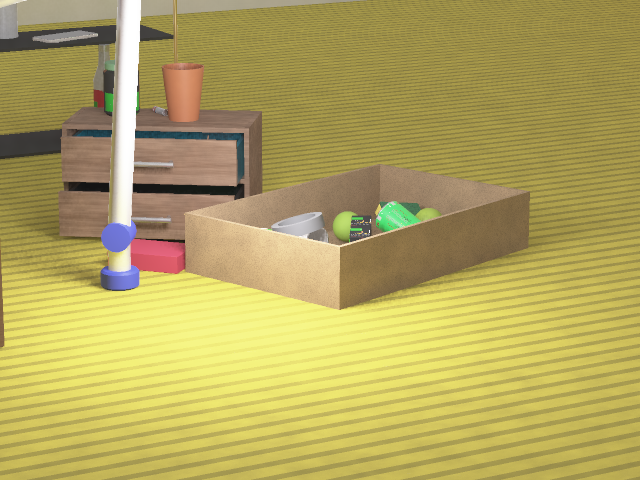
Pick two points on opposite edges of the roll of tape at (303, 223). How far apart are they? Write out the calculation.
True span ≈ 9.3 cm
Endpoints: (276, 231), (323, 218)
Apparent span = √((323 − 276)² + (231 − 218)²) = 49 px
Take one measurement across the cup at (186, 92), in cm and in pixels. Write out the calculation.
True span ≈ 7.6 cm
Endpoints: (165, 92), (201, 92)
Apparent span = 201 − 165 = 36 px
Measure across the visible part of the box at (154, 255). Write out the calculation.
True span ≈ 10.6 cm
Endpoints: (131, 254), (184, 258)
Apparent span = √((184 − 131)² + (258 − 254)²) = 53 px
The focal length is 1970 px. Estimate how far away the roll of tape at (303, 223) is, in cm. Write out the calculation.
Depth = focal length × true span / apparent span = 1970 × 9.3 / 49 = 373.9 cm
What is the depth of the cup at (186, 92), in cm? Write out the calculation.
Depth = focal length × true span / apparent span = 1970 × 7.6 / 36 = 415.9 cm
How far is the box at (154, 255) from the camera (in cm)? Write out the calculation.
Depth = focal length × true span / apparent span = 1970 × 10.6 / 53 = 394.0 cm
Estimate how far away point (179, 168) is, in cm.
409.3
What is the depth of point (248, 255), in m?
3.771
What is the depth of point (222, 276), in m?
3.829
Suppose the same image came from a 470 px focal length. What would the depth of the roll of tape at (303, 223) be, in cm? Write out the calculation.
Depth = focal length × true span / apparent span = 470 × 9.3 / 49 = 89.2 cm
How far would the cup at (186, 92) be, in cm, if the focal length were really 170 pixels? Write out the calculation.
Depth = focal length × true span / apparent span = 170 × 7.6 / 36 = 35.9 cm
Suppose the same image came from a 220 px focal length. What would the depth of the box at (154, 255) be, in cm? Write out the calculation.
Depth = focal length × true span / apparent span = 220 × 10.6 / 53 = 44.0 cm
